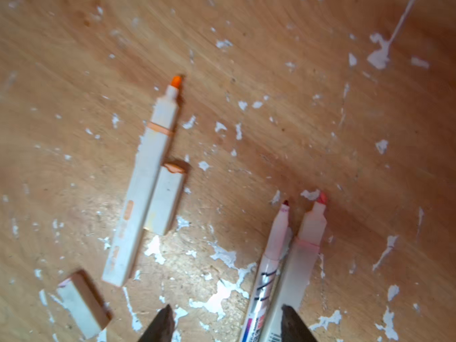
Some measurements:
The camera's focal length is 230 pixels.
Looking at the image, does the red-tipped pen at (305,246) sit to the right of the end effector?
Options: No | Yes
Yes
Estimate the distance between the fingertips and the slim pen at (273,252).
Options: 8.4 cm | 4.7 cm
4.7 cm
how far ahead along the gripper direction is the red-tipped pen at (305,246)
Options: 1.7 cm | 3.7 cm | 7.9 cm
3.7 cm
